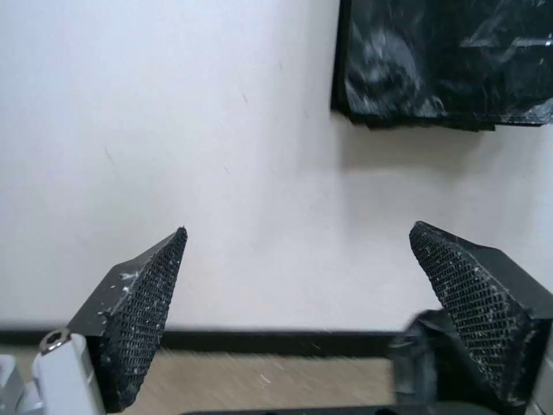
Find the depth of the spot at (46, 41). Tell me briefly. Roughly 18.3 inches.
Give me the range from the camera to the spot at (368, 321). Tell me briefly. Approximately 23.4 inches.
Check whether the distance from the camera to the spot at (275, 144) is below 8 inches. No.
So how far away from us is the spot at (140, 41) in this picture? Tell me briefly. Depth: 18.1 inches.
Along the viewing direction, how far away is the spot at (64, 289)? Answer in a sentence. I'd estimate 23.9 inches.
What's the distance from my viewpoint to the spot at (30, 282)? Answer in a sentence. I'd say 23.8 inches.
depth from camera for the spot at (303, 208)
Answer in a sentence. The depth is 21.0 inches.
